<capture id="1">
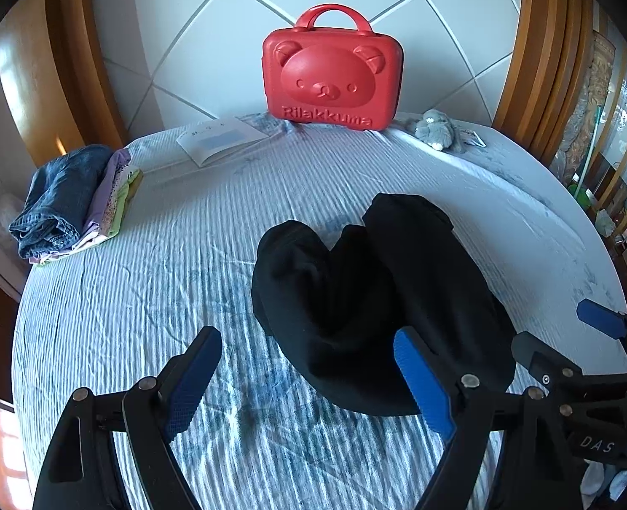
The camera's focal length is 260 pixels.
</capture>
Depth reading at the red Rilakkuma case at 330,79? Roughly 42.1 centimeters.
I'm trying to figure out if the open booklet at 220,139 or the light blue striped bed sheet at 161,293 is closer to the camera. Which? The light blue striped bed sheet.
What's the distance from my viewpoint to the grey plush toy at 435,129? Roughly 47.7 centimeters.
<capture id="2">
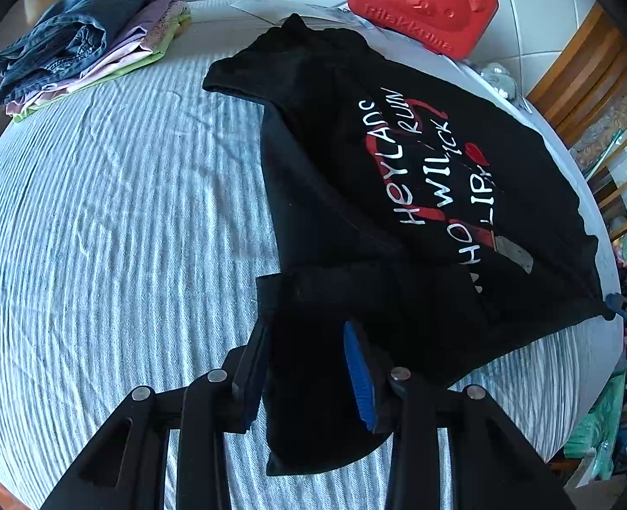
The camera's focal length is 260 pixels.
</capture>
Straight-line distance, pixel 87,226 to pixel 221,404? Roughly 15.8 centimeters.
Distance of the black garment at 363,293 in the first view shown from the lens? Roughly 24.1 centimeters.
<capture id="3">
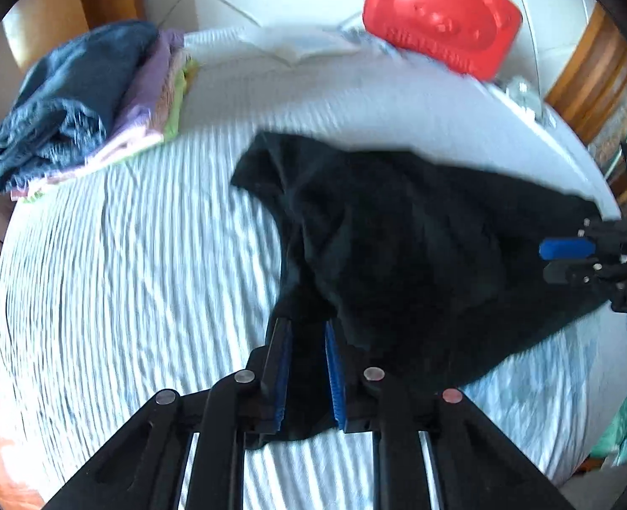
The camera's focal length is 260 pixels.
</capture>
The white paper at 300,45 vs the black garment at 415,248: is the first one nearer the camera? No.
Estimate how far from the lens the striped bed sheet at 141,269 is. Roughly 17.7 centimeters.
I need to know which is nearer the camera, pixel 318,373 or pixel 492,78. Pixel 318,373.
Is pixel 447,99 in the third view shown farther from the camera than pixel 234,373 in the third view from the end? Yes.
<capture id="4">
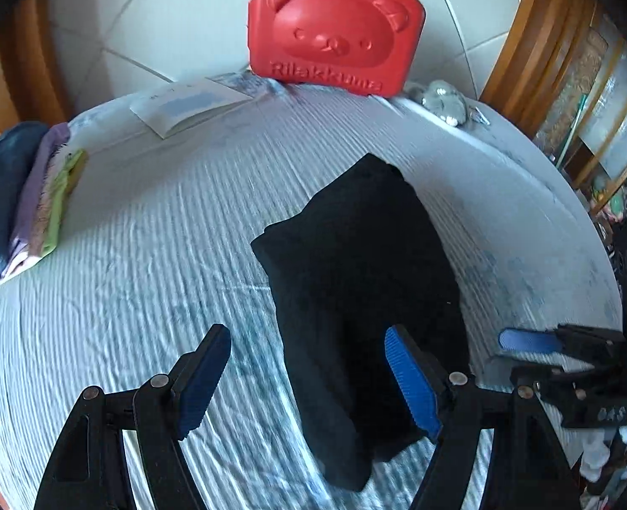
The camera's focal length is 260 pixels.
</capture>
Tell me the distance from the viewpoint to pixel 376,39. Roughly 29.4 centimeters.
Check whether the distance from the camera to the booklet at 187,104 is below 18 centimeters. No.
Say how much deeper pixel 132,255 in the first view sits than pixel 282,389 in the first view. Roughly 10.1 centimeters.
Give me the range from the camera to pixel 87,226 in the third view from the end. Roughly 13.0 centimeters.
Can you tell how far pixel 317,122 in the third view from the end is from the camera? Roughly 18.9 centimeters.
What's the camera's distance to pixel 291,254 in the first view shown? Roughly 23.4 centimeters.
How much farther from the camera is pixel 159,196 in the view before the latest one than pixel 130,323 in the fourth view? 3.0 centimeters.
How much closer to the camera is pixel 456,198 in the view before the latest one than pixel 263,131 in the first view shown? 33.4 centimeters.
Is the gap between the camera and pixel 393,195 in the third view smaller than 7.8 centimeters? No.
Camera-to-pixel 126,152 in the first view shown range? Roughly 40.3 centimeters.
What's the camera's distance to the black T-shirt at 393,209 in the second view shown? Roughly 17.6 centimeters.
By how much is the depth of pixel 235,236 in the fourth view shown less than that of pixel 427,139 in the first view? 25.9 centimeters.
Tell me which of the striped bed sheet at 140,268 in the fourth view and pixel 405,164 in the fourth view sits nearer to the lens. The striped bed sheet at 140,268 in the fourth view.
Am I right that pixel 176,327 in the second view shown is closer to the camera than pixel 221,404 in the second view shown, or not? No.
